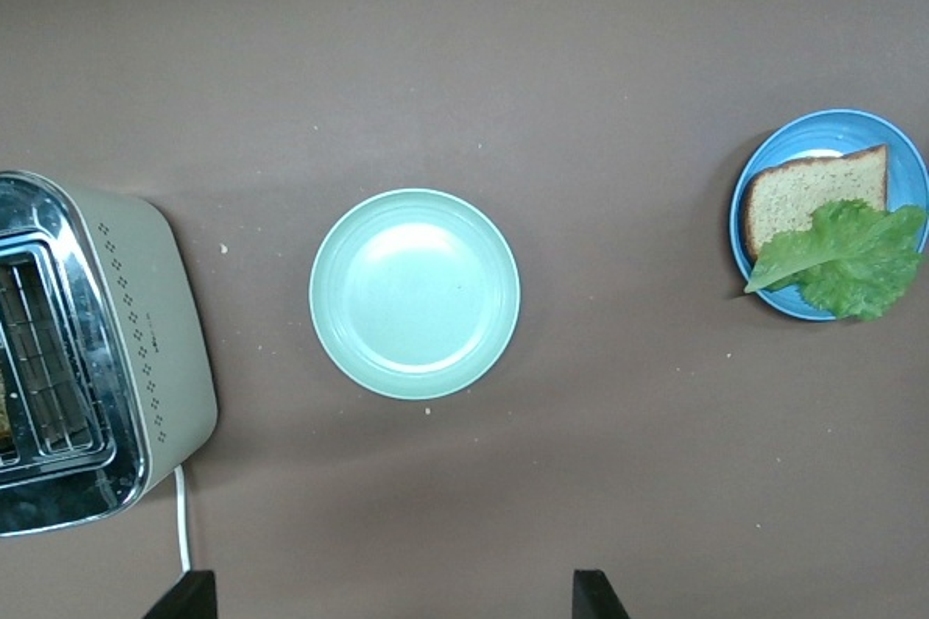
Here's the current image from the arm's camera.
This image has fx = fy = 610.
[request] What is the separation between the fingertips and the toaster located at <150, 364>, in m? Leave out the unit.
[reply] 0.360
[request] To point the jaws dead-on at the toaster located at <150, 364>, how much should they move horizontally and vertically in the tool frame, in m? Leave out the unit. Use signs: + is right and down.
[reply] (-0.206, -0.029)
